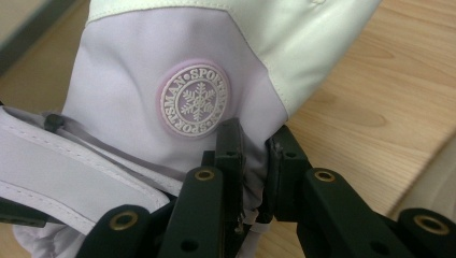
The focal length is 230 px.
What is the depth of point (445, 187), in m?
0.162
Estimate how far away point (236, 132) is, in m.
0.088
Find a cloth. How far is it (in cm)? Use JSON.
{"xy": [253, 161], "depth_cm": 9.1}
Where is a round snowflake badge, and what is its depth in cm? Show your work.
Position in the image: (195, 99)
Edges: (168, 125), (221, 73)
Size in the image = sqrt((221 - 168)^2 + (125 - 73)^2) = 74 px
Actual size: about 2.7 cm
Depth = focal length * actual size / size in the image = 230 * 2.7 / 74 = 8.4 cm
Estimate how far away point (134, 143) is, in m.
0.087
